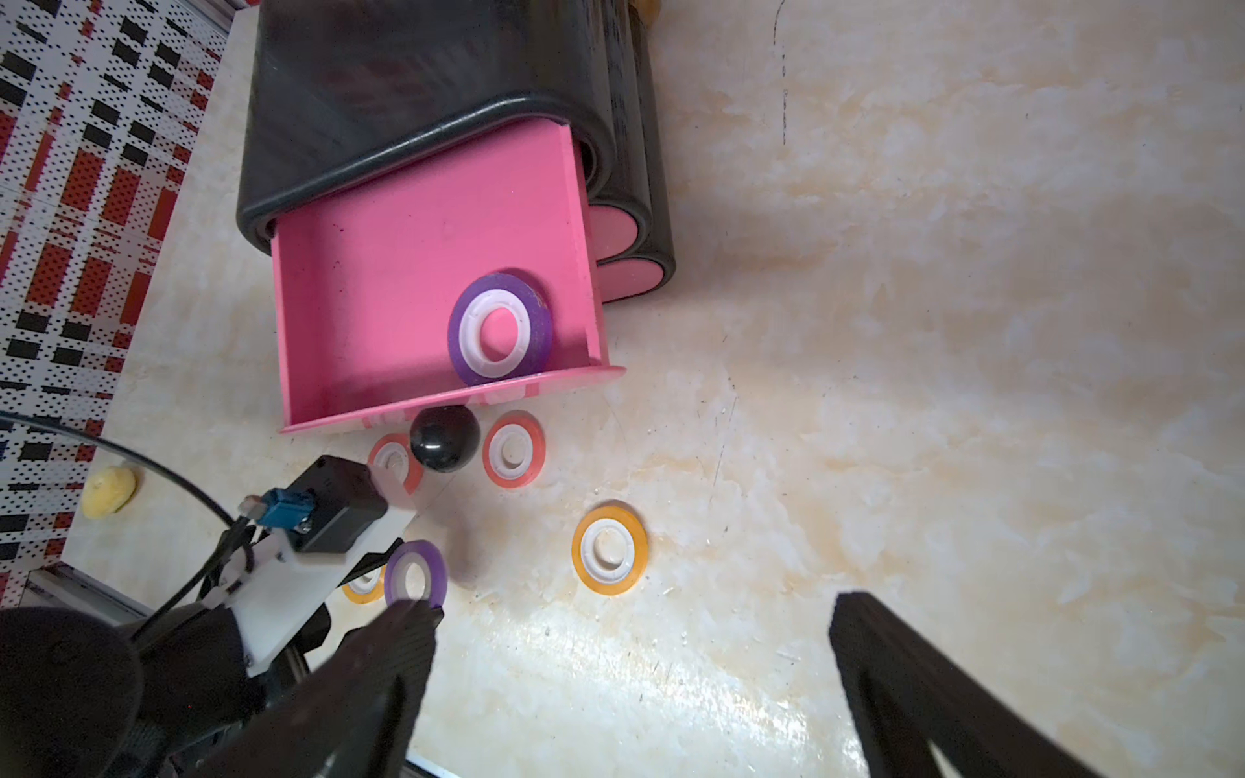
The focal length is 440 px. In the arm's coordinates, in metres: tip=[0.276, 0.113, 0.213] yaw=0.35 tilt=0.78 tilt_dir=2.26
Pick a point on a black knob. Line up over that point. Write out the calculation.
Black knob: at (443, 428)
Going straight down, the gripper lands at: (729, 550)
Error right in the image ≈ -0.110 m
Error up in the image ≈ 0.057 m
Image right, in the arm's axes = (cos(yaw), sin(yaw)) = (cos(0.35), sin(0.35)) = (0.939, 0.343)
Image up, in the arm's axes = (-sin(yaw), cos(yaw)) = (-0.343, 0.939)
Move = error right * image right + error up * image up = -0.110 * (0.939, 0.343) + 0.057 * (-0.343, 0.939) = (-0.123, 0.016) m
New position = tip + move = (0.276, 0.113) + (-0.123, 0.016) = (0.153, 0.129) m
Distance to move = sqrt((-0.123)^2 + 0.016^2) = 0.124 m
Lined up before the move (within 0.02 m)? 0.124 >= 0.02, so no
